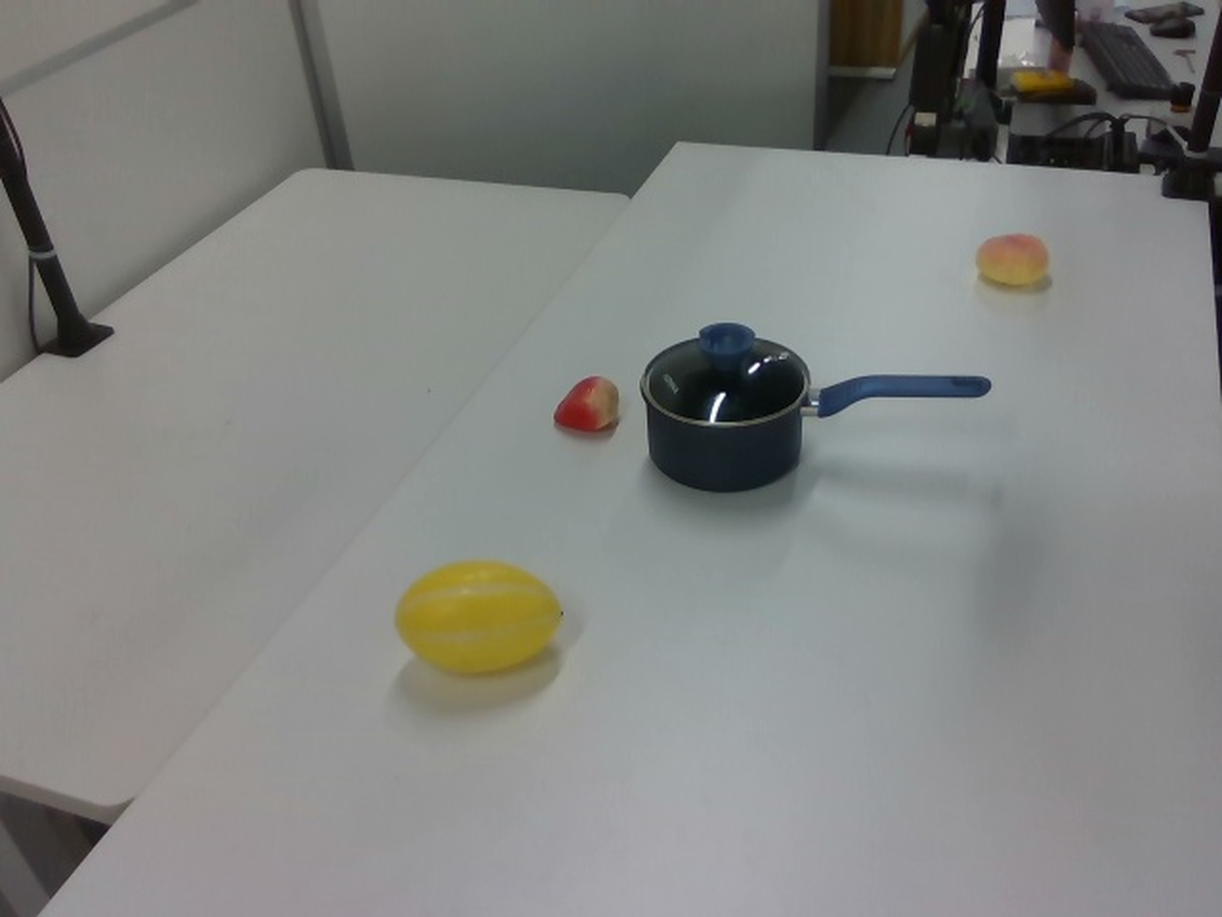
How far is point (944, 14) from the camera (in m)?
0.902
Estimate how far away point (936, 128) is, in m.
0.937
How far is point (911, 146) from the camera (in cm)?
95.1
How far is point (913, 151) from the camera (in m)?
0.948
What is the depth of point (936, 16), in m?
0.905
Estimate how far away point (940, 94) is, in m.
0.899
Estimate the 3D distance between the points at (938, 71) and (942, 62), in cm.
0.7
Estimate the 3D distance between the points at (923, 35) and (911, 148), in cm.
9.5
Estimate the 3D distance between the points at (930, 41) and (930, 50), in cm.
0.7
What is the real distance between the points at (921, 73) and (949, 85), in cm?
4.1
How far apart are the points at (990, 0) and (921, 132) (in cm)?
10.8
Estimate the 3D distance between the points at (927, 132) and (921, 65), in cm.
5.8
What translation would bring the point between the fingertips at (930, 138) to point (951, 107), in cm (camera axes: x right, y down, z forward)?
2.5, -3.3, 2.3
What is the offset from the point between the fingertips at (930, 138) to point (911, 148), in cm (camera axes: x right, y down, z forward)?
-2.6, 1.8, -3.9
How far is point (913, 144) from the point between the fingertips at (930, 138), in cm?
5.1
